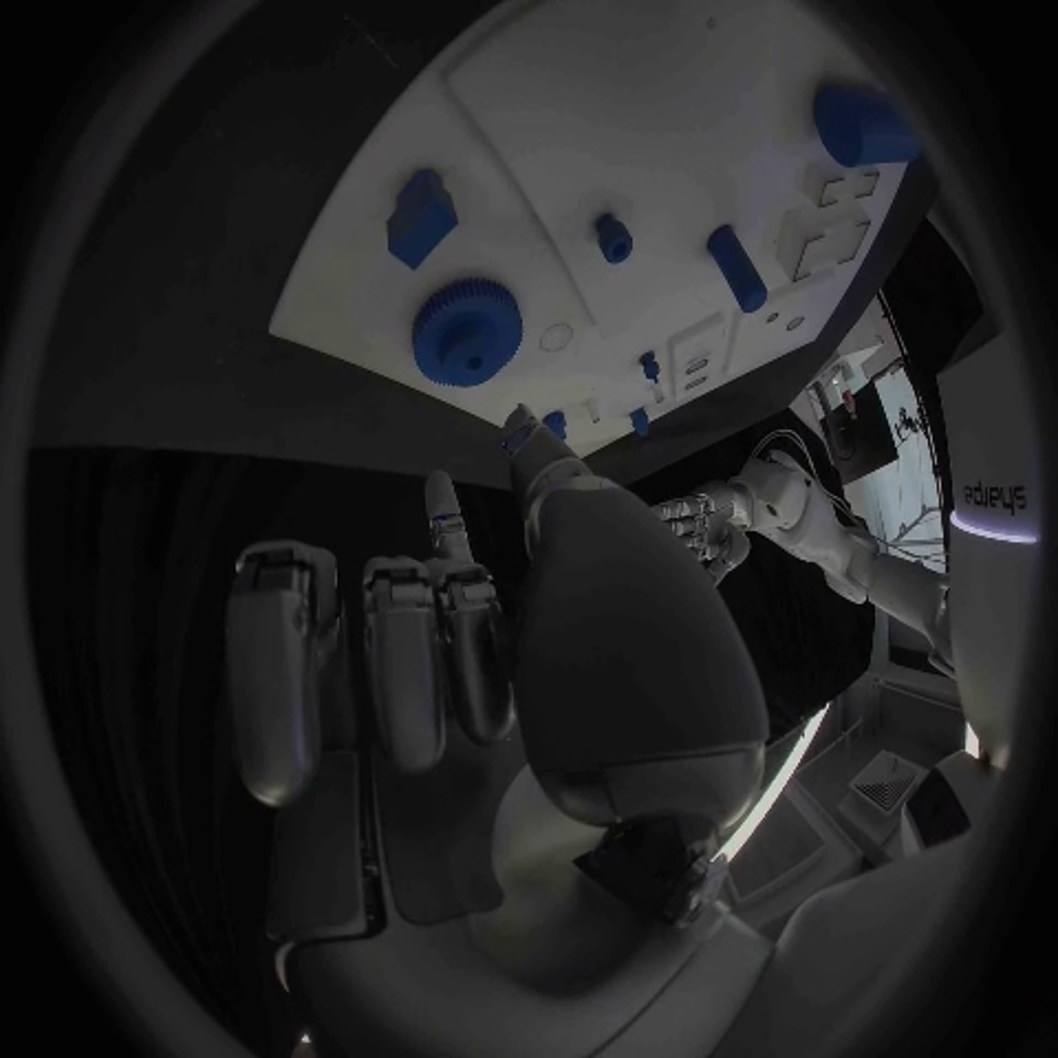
How wide is the large blue gear near <472, 329> where the fingers would close on it?

about 2.3in

How much distance separates the camera from the large blue gear near <472, 329>?

about 5.2in

